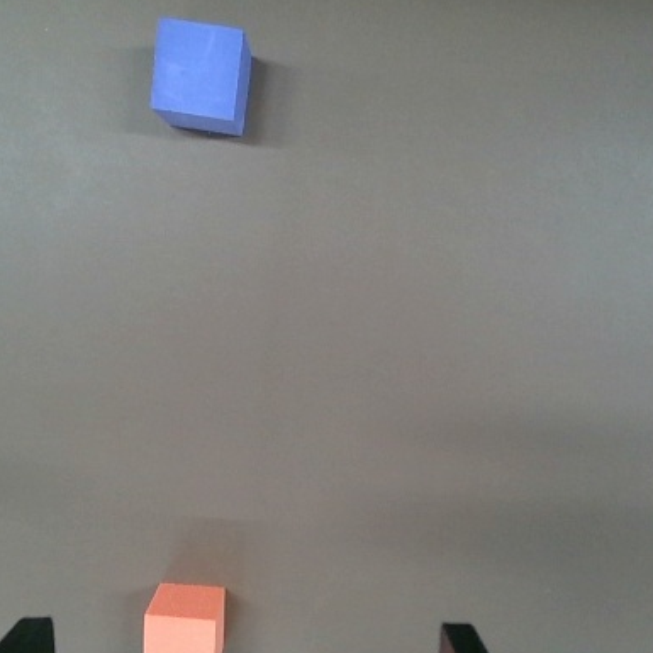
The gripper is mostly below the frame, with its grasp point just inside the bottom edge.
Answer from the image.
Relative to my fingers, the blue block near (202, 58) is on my left.
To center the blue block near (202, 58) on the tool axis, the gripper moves 5.1 centimeters to the left and 25.8 centimeters up.
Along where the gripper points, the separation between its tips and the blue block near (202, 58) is 31.8 centimeters.
